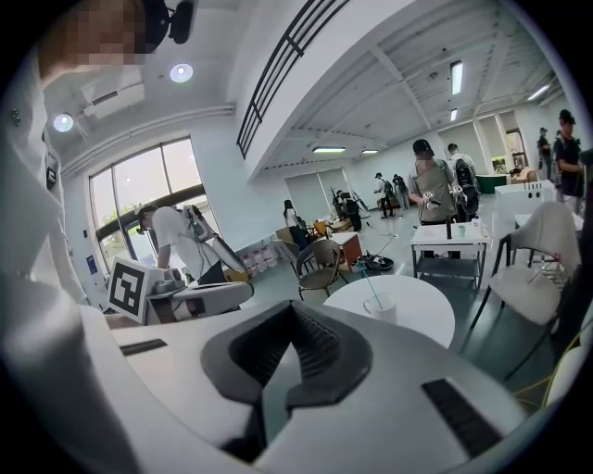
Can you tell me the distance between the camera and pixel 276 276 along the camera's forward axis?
3.011 m

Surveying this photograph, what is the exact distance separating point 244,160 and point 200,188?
1.566 meters

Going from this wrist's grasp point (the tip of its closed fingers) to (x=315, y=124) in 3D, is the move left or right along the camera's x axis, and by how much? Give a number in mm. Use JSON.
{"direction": "right", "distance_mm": 450}

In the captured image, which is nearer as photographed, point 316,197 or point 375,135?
point 375,135

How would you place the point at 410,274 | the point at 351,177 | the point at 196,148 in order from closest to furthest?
the point at 410,274
the point at 196,148
the point at 351,177

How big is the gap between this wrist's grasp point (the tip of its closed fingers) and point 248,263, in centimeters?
347.6

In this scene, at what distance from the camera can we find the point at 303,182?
5.079 metres

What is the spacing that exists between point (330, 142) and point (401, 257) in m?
3.469

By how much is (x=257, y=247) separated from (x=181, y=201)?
2592mm

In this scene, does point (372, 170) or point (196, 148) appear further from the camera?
point (372, 170)

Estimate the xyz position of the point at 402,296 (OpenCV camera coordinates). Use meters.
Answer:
(0.445, 0.264, 0.459)

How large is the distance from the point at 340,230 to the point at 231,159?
4.231 m

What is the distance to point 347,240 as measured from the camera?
193.5 cm

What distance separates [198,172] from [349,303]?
15.115 feet

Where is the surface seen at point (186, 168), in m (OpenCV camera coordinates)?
(-3.238, -1.945, 3.372)

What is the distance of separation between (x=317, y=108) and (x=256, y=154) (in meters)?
1.579

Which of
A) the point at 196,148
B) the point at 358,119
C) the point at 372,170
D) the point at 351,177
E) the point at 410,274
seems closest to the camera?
the point at 410,274

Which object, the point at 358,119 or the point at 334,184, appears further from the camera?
the point at 334,184

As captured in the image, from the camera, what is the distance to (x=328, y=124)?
259.0cm

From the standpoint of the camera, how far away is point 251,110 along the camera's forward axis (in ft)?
8.509

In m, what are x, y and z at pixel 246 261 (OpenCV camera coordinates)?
(-1.187, 0.716, 3.293)

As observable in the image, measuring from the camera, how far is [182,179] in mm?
3307

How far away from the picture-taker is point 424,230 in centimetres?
114.9

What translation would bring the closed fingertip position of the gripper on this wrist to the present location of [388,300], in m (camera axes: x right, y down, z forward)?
(0.306, 0.163, 0.261)

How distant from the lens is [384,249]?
8.759 feet

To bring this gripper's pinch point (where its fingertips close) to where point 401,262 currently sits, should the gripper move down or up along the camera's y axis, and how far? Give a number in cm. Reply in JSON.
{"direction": "down", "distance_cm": 46.4}

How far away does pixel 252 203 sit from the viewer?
158.57 inches
